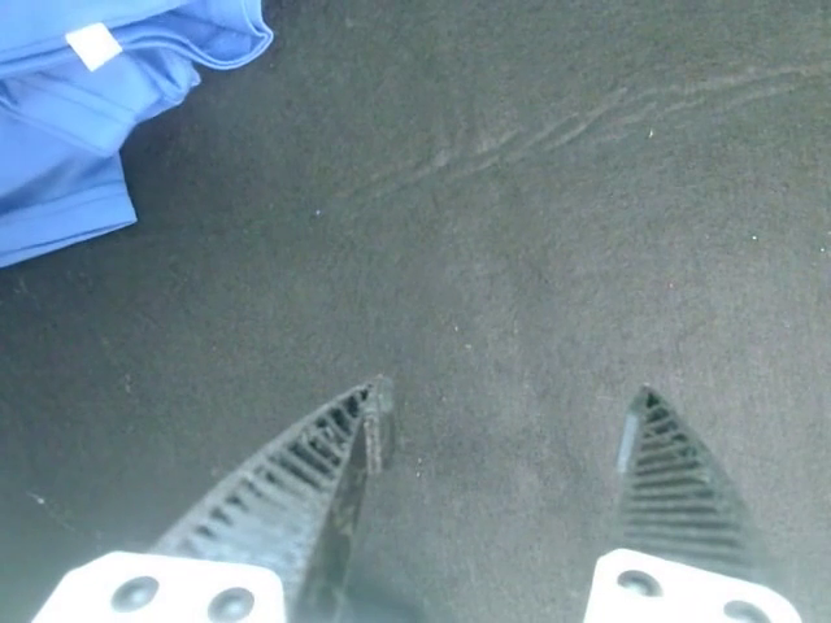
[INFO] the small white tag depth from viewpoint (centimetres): 21
